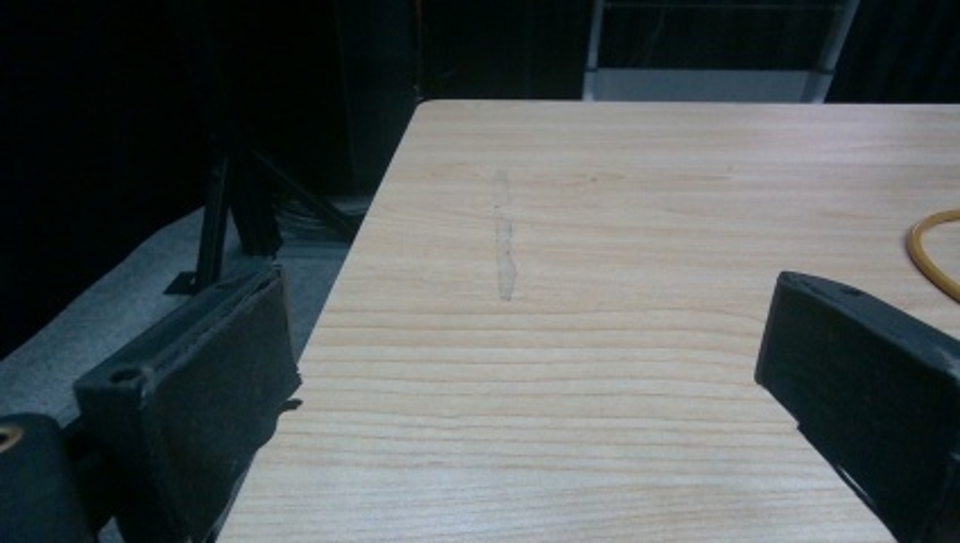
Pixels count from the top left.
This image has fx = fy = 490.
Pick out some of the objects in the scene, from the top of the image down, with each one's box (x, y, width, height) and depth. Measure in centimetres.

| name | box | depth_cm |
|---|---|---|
| black metal stand | [165, 0, 193, 294] | 123.6 |
| yellow rubber ring | [906, 208, 54, 95] | 24.7 |

